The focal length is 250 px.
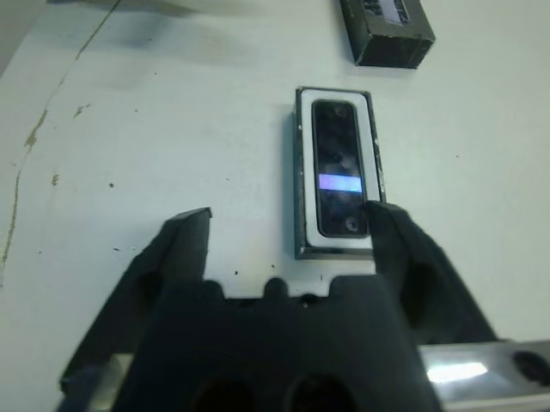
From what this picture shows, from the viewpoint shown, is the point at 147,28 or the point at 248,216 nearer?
the point at 248,216

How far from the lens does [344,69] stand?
0.20 meters

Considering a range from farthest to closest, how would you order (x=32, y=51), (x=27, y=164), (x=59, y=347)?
(x=32, y=51) > (x=27, y=164) > (x=59, y=347)

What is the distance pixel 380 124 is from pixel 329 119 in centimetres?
5.6

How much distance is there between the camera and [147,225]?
14.3 centimetres

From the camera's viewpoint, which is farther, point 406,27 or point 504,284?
point 406,27

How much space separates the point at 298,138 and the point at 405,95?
11.1 cm

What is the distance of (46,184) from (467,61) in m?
0.33

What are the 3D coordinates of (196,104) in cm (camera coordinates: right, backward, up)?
(-5.9, -17.3, 7.9)

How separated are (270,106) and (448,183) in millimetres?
135

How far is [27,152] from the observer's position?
0.487ft

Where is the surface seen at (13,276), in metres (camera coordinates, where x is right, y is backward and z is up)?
(-0.139, -0.126, -0.029)

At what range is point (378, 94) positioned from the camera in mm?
195

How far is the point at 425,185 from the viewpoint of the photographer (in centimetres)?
17.4

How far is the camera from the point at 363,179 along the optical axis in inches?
5.60

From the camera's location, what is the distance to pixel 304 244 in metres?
0.13

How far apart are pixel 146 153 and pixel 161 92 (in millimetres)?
48

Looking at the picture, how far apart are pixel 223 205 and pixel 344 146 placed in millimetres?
79

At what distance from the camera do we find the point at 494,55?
226 mm

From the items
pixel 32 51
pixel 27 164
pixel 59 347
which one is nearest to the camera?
pixel 59 347

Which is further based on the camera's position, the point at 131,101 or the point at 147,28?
the point at 147,28

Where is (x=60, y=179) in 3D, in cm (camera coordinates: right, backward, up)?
(-12.9, -14.6, 2.3)

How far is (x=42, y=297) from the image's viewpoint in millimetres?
125
